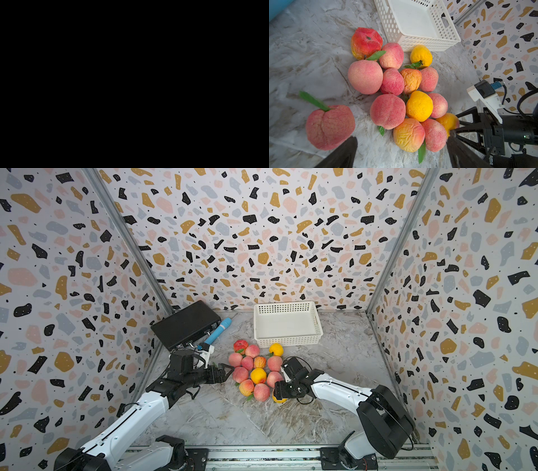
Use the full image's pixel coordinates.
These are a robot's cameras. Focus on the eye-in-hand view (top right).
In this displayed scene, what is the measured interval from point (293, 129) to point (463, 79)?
627 mm

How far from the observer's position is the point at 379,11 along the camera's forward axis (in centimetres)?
30.5

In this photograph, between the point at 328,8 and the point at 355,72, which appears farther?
the point at 328,8

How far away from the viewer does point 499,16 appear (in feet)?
1.821

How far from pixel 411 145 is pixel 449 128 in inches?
5.63

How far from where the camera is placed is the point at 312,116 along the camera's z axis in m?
0.134

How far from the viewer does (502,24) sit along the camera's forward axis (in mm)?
548

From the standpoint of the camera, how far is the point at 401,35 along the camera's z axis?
0.238 meters

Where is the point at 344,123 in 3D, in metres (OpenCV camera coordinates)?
(-0.090, 0.053, 0.147)

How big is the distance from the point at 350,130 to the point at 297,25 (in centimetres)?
23.1

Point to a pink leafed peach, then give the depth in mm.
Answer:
(330,126), 136 mm

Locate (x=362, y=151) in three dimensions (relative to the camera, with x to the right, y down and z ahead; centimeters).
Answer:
(-8.0, 12.0, 19.1)

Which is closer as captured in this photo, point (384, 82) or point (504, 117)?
point (384, 82)

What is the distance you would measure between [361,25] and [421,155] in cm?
35.3

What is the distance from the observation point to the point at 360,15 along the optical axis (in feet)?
0.928

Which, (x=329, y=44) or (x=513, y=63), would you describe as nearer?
(x=329, y=44)

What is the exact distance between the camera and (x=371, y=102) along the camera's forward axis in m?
0.227

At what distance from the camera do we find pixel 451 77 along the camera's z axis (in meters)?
0.448
